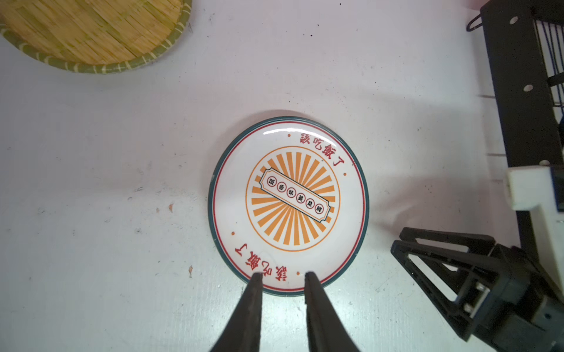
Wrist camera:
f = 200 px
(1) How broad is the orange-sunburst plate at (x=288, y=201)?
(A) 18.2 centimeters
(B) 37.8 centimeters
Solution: A
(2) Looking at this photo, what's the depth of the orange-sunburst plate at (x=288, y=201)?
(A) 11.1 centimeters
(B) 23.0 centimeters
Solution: B
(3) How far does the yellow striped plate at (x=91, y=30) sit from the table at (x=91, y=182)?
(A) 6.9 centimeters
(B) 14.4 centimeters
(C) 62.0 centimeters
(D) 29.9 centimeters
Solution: B
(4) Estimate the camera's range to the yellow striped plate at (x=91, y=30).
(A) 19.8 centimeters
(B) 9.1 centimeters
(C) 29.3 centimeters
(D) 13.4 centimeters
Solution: A
